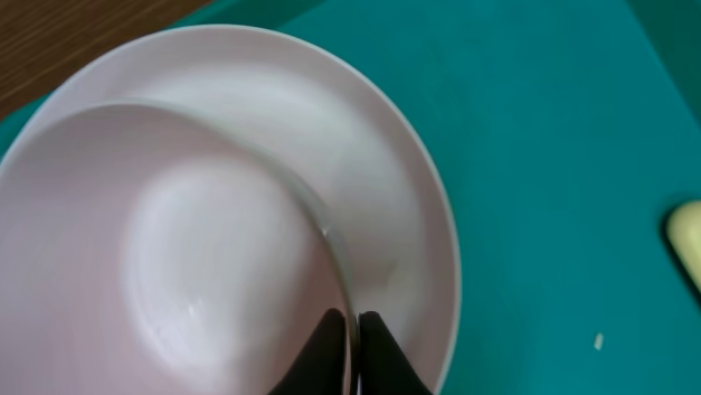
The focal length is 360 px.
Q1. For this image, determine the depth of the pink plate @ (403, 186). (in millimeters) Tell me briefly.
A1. The pink plate @ (403, 186) is at a depth of 139 millimeters.

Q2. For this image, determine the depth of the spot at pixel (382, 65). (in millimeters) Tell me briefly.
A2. The spot at pixel (382, 65) is at a depth of 156 millimeters.

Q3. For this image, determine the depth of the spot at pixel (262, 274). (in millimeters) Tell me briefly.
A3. The spot at pixel (262, 274) is at a depth of 123 millimeters.

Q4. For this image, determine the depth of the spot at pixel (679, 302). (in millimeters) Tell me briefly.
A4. The spot at pixel (679, 302) is at a depth of 135 millimeters.

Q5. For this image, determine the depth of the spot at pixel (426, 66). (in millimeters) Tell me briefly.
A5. The spot at pixel (426, 66) is at a depth of 154 millimeters.

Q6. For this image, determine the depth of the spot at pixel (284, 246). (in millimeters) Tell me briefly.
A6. The spot at pixel (284, 246) is at a depth of 122 millimeters.

